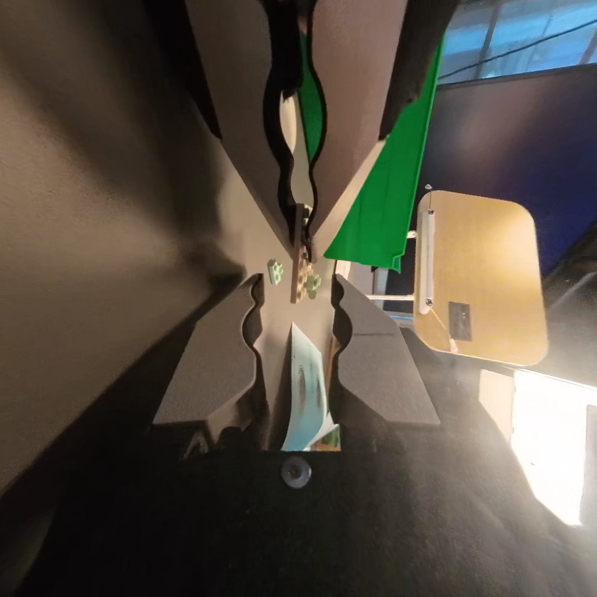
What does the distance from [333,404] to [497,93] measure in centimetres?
142.3

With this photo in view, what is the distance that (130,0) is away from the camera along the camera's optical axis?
0.243 ft

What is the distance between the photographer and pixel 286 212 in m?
0.114

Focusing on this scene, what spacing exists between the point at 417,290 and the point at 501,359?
0.182m

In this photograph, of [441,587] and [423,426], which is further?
[423,426]

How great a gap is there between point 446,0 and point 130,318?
12.4cm

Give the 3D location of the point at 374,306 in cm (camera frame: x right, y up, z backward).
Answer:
(3.2, -0.3, -10.5)

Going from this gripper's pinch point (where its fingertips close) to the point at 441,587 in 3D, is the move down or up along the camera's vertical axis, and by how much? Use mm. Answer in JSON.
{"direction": "down", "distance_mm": 57}

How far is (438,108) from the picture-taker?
104.1cm

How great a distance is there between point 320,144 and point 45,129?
7.9cm

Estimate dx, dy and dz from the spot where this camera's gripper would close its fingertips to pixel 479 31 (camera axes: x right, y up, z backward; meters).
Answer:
(1.298, 1.901, -1.645)

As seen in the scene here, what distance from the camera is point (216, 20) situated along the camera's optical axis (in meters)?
0.075

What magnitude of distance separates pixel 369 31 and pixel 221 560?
0.404ft

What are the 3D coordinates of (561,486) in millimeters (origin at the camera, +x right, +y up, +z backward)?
(437, -313, -416)

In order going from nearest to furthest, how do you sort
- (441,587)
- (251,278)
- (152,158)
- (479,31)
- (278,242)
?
(441,587)
(152,158)
(251,278)
(278,242)
(479,31)

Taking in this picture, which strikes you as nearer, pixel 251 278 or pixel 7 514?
pixel 7 514

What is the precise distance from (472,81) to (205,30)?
134.5 cm

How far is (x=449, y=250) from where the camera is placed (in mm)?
495

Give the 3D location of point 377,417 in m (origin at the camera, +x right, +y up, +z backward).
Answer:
(0.020, -0.030, -0.064)

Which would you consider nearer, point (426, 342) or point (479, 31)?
point (426, 342)

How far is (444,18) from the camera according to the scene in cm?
6.5

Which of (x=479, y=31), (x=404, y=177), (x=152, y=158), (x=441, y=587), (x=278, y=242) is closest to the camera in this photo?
(x=441, y=587)

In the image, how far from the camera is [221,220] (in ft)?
0.409

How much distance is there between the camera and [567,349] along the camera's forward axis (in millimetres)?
3069

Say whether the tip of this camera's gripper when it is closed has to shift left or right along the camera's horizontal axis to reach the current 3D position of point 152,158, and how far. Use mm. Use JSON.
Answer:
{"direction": "left", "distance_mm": 49}

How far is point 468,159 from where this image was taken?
116.8cm

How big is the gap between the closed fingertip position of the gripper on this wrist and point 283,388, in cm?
12.5
